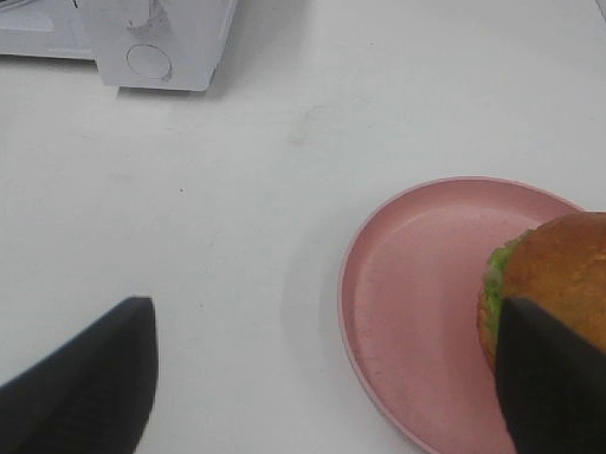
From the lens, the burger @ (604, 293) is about 27.2 centimeters away.
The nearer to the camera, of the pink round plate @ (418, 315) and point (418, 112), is the pink round plate @ (418, 315).
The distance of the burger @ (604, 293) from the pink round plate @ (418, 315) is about 13.8 centimeters.
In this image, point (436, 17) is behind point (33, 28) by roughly 13.2 centimeters.
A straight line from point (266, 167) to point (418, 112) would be 15.0 centimeters long.
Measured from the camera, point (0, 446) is 7.0 centimeters away.
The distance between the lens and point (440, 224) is 43.3 centimeters.
